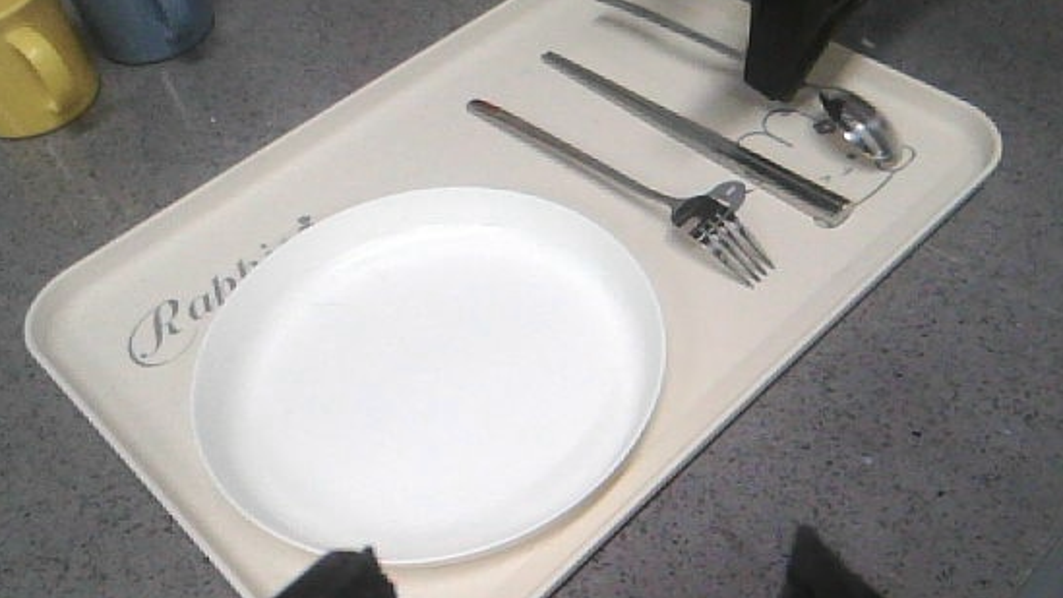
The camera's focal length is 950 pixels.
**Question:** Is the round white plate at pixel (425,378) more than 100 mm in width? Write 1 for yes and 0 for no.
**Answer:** 1

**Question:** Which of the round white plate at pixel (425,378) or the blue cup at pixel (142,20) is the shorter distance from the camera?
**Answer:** The round white plate.

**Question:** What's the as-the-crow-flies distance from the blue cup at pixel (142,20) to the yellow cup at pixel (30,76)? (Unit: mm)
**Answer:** 68 mm.

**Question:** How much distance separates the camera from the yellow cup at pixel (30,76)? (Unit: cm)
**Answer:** 47.0 cm.

